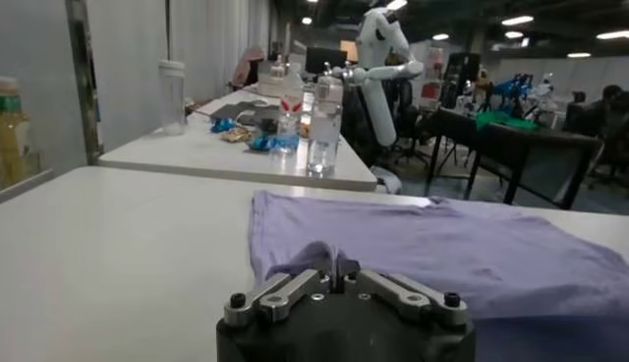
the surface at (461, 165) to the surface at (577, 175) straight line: 1.83 m
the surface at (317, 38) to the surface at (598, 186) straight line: 4.56 m
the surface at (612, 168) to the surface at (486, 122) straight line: 2.37 m
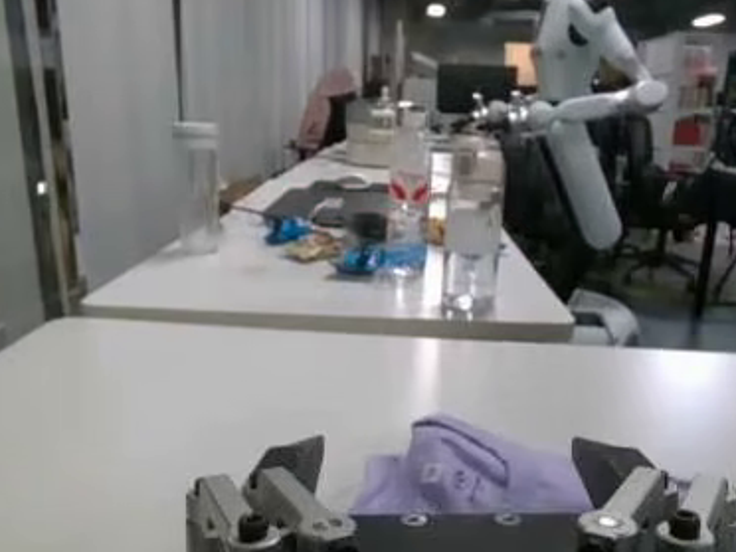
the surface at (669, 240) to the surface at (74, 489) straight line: 3.92 m
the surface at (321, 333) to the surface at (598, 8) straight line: 1.76 m
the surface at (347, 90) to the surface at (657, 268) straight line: 2.60 m
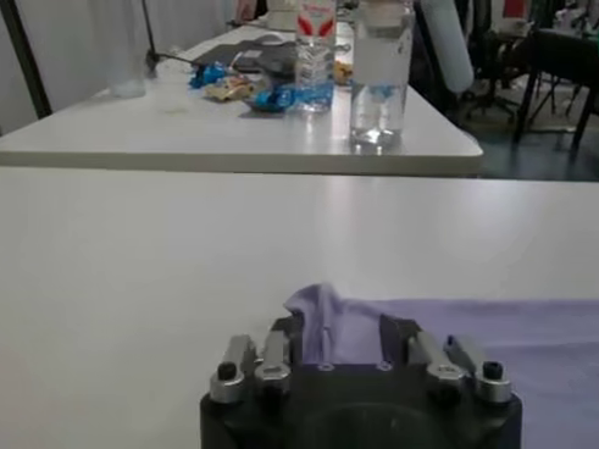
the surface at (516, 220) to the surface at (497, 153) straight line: 2.59 m
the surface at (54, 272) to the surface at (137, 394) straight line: 0.13 m
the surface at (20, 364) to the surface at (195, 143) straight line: 0.33 m
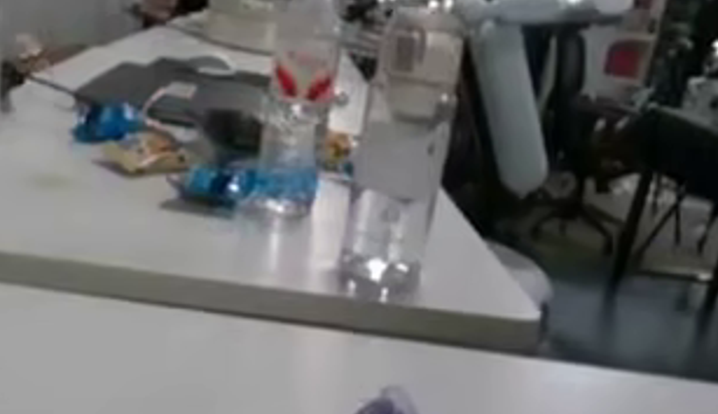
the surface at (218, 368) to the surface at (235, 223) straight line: 0.26 m
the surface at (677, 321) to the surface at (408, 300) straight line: 2.64 m
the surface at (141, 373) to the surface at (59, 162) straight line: 0.41 m
